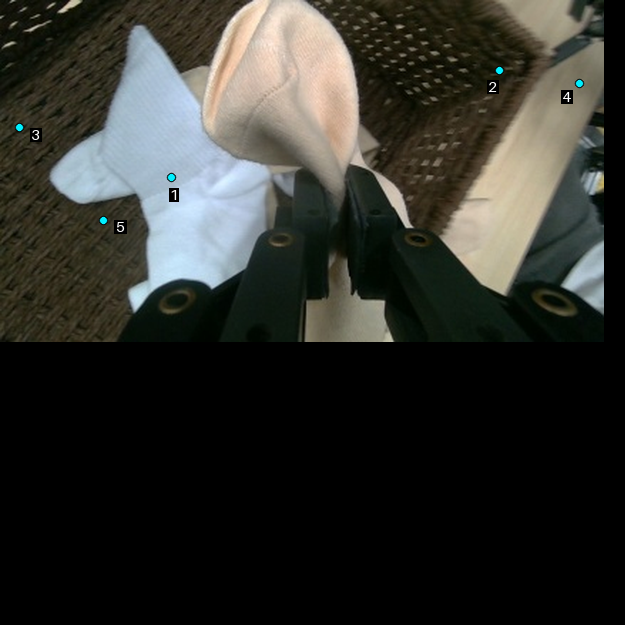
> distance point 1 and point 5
56 mm.
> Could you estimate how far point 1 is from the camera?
204 mm.
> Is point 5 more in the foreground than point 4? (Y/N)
Y.
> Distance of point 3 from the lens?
199 mm.
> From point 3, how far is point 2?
313 mm.
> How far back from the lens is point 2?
198 mm.
